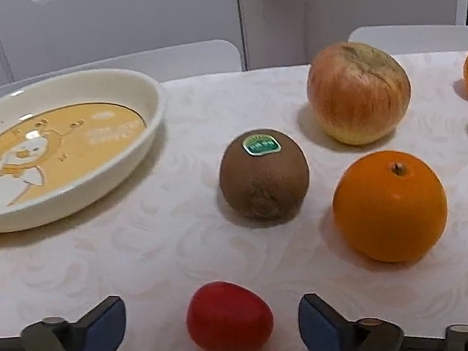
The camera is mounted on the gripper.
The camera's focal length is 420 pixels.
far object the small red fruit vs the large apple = large apple
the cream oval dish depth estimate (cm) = 31.0
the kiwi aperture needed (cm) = 4.8
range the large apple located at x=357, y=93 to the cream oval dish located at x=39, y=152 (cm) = 23.9
